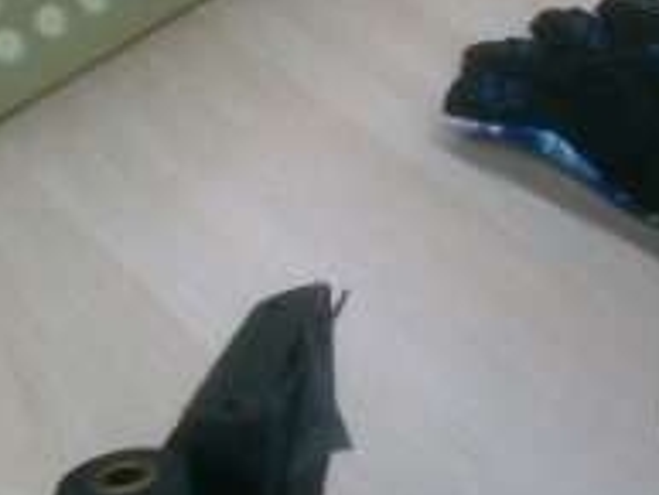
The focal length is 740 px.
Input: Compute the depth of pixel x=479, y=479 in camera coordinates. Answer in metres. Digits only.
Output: 0.166
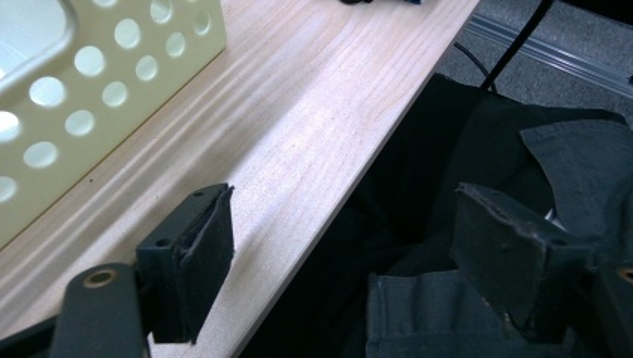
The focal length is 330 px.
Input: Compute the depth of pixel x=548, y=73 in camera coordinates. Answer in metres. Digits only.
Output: 1.108
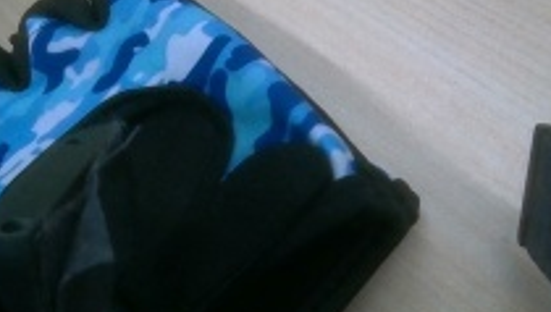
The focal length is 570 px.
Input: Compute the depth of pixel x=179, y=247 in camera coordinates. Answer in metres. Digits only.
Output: 0.114
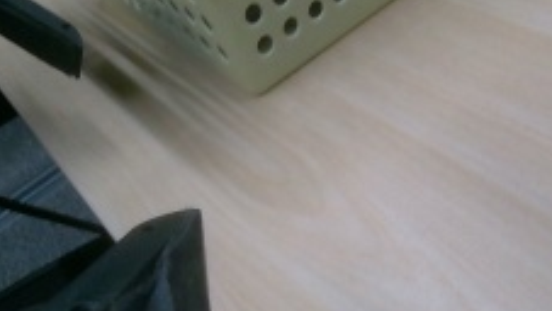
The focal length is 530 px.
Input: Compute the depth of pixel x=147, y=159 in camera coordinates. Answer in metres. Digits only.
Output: 0.252
